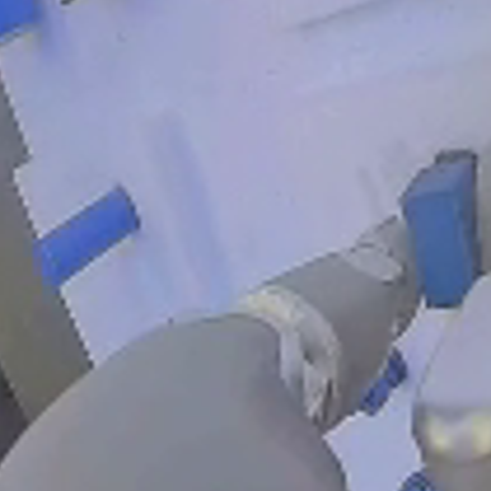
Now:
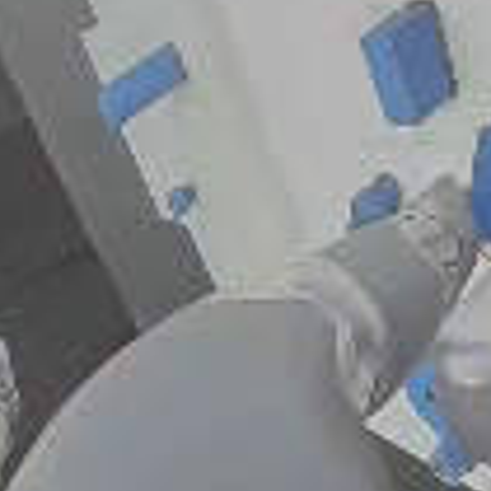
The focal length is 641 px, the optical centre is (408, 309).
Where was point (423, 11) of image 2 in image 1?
[462, 164]
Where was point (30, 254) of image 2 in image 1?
out of view
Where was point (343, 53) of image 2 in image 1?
[346, 207]
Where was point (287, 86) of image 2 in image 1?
[264, 243]
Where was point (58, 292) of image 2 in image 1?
out of view
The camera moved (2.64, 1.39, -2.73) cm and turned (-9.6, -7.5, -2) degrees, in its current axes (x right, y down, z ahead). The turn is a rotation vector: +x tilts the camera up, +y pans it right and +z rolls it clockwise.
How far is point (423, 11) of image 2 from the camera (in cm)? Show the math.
In image 1: (462, 164)
Lens distortion: too large to triangulate
Depth ~ 15.3 cm
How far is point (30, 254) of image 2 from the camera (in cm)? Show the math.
In image 1: out of view, so can't triangulate
Depth ~ 107.0 cm
